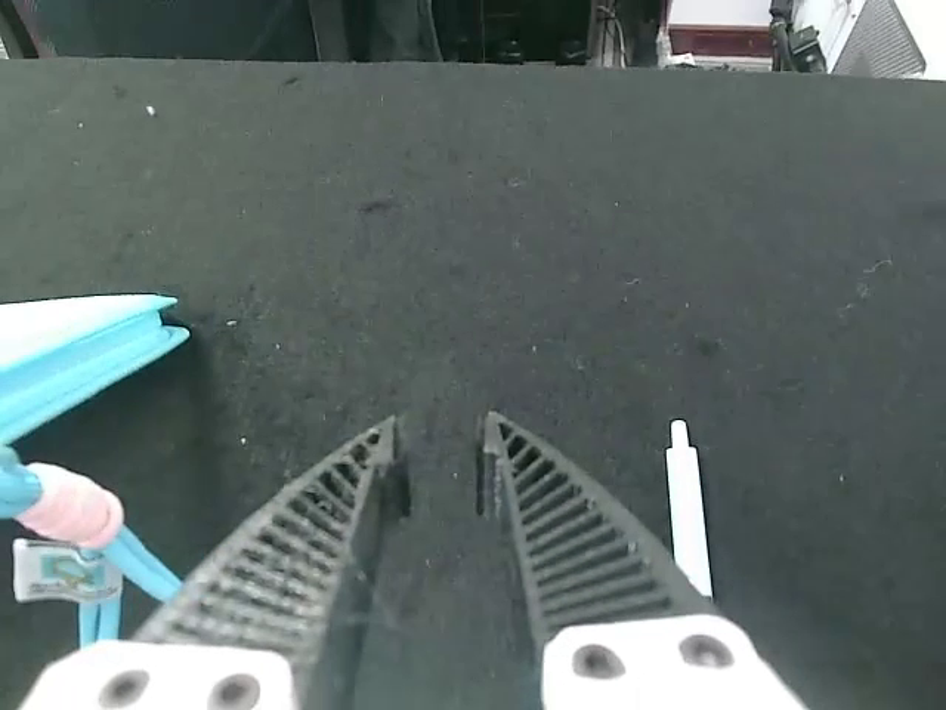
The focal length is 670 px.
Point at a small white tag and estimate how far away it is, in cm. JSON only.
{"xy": [50, 570], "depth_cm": 17.8}
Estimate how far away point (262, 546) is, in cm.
9.4
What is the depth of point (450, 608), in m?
0.224
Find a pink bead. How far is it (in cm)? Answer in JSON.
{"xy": [80, 514], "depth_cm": 16.2}
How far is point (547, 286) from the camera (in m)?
0.301
